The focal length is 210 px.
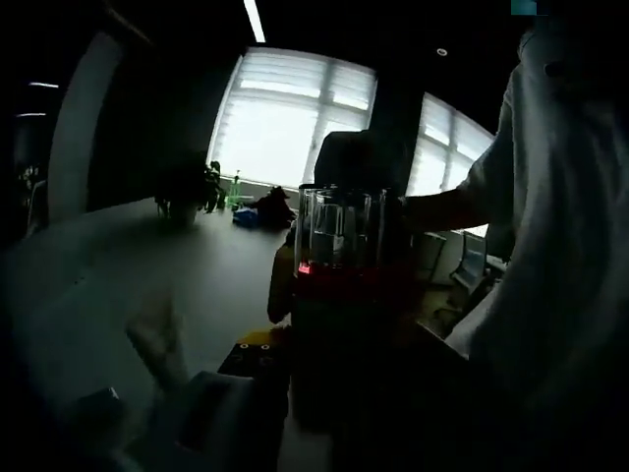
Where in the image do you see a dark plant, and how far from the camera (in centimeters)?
(186, 193), 73.7 centimeters

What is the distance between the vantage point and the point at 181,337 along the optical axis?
10.53 inches

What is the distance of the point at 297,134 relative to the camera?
2.201m

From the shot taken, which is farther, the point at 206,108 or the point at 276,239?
the point at 206,108

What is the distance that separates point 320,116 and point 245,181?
1.171 metres

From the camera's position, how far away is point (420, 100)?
213.5cm

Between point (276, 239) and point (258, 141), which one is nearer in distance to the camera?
point (276, 239)

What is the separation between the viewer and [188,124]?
6.047 ft

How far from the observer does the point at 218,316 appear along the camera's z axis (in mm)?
359

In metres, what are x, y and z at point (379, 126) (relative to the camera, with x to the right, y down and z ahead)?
(0.736, -1.322, 2.192)

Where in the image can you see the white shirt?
(560, 226)

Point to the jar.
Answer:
(339, 242)

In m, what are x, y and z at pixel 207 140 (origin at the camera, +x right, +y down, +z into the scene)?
(-1.308, -1.127, 2.015)

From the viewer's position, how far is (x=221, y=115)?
6.654 feet

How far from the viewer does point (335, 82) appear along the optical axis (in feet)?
6.760

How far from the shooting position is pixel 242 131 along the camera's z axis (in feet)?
6.961

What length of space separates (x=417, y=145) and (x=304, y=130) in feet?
4.776

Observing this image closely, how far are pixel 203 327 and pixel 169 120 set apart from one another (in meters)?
2.641

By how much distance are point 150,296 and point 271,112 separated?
238.3cm
